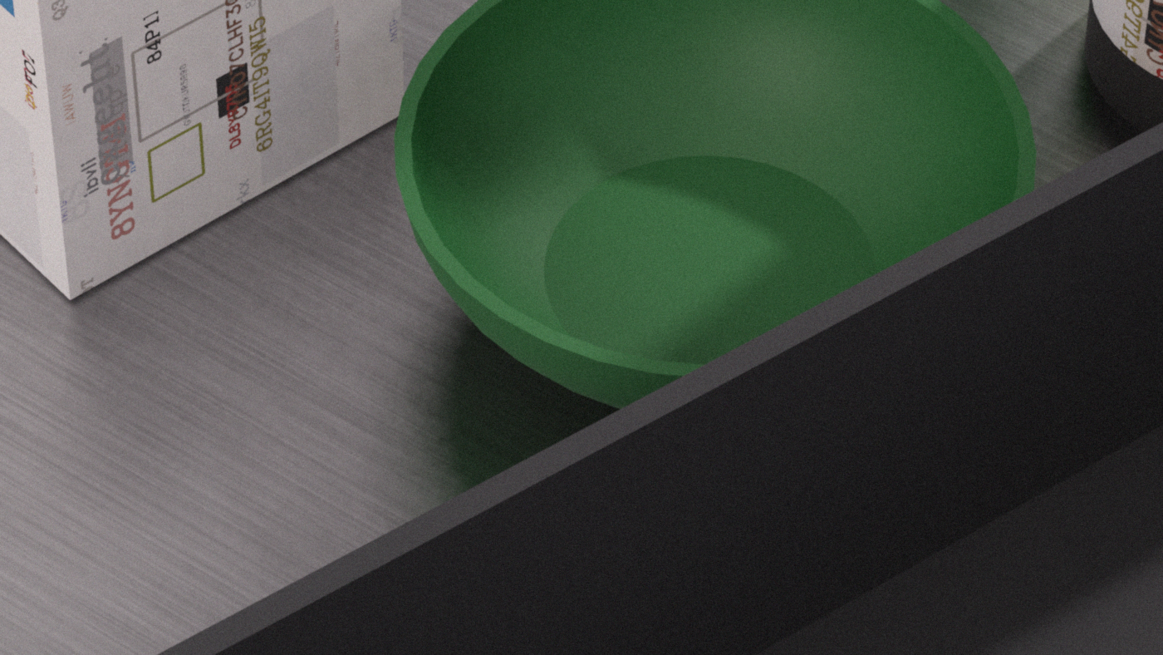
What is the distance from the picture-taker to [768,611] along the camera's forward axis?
0.746 m

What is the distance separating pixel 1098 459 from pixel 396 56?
6.02 inches

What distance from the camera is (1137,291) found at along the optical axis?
2.478 feet

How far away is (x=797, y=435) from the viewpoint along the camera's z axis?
0.718 m

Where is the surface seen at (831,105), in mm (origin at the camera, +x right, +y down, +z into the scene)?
(46, -41, 830)

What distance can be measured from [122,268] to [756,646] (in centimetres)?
14.5

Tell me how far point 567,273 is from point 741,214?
0.035m

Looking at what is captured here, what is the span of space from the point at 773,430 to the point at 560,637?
0.047 meters

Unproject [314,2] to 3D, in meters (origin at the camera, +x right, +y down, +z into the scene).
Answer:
(-0.048, -0.058, 0.809)

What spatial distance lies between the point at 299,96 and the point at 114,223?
0.042m

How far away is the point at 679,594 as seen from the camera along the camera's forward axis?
72.6 cm

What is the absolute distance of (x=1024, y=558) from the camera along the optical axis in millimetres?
767

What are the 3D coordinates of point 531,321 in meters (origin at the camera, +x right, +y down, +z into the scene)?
(-0.008, -0.001, 0.760)

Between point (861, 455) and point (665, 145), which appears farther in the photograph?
point (665, 145)

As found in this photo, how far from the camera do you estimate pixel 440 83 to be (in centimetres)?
80.6

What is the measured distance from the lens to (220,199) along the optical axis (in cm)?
82.3

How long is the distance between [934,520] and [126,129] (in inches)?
6.25

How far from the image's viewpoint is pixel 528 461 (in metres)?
0.685

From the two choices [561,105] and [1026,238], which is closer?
[1026,238]

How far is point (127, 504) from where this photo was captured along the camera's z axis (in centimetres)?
77.8
